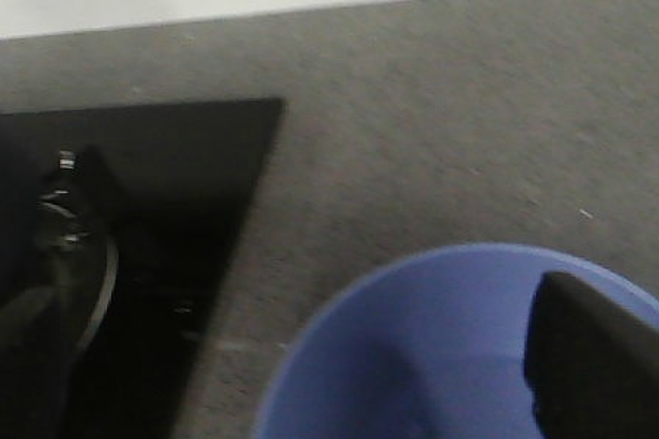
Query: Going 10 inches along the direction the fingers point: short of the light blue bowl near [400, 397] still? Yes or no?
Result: No
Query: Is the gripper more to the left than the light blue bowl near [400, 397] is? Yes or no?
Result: Yes
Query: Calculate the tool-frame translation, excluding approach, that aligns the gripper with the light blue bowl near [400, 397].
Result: Right 1.7 inches and down 5.1 inches
